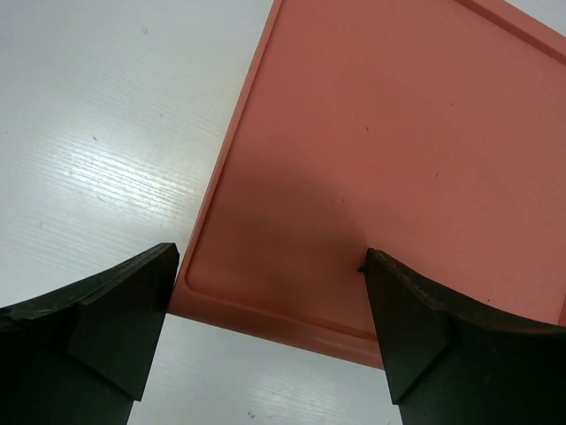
The spot at pixel [185, 212] is how far from the camera? Answer in centimeters. Leave out the unit. 34.4
Which object, the spot at pixel [33, 88] or the spot at pixel [214, 245], has more distance to the camera? spot at pixel [33, 88]
Could you estimate how far the spot at pixel [483, 352] is from the camera? Answer in centimeters. Leave out the unit. 6.2
Depth reading at the spot at pixel [256, 273]? Answer in centimeters. Leave out the unit. 14.0
From this vantage point, how far off is the spot at pixel [416, 207]? Answer in centimeters. Leave out the unit. 14.7
How far from the camera would you say the spot at pixel [410, 301] is? Answer in centimeters. Leave out the unit. 9.6
